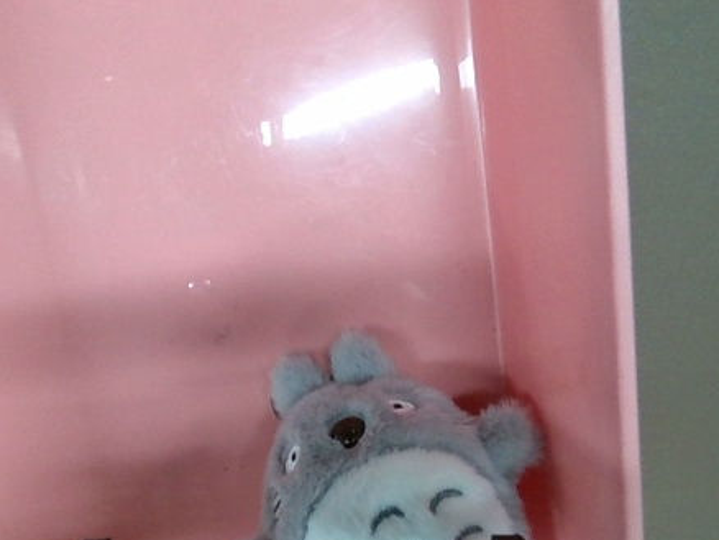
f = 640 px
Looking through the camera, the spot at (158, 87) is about 9 in away.
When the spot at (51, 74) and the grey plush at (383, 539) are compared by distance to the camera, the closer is the grey plush at (383, 539).
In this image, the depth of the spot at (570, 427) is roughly 7 in.
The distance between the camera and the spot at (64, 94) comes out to 9 in.
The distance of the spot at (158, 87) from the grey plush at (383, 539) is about 7 in.
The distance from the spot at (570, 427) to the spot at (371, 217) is 4 in.
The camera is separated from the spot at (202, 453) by 10 in.
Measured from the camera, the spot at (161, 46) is 9 in away.
